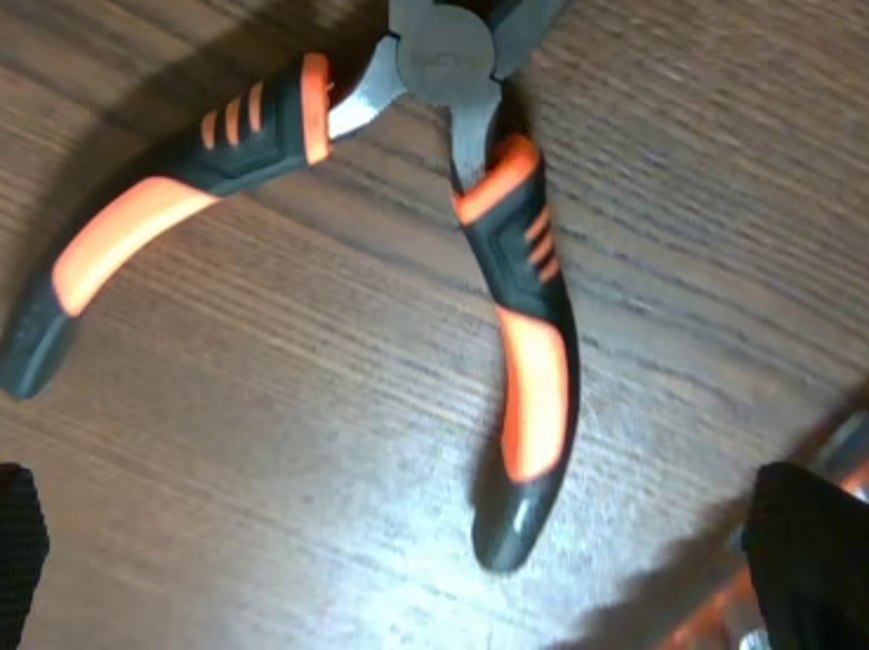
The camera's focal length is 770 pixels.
Relative to the gripper's current aim, how far over and up or down is the pliers located at (450,52) (centimetres)? right: 1.1 centimeters; up: 4.4 centimeters
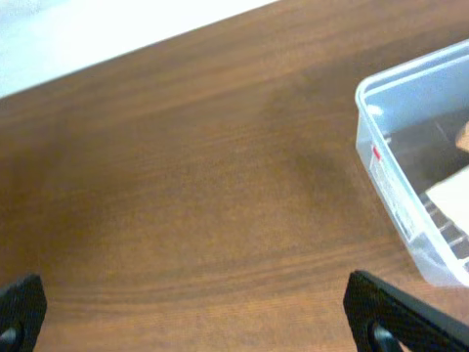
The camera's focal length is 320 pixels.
Relative to the gripper's current aim, how far over and up or down is the container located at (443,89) (centimetres)? right: 23.5 centimeters; up: 1.5 centimeters
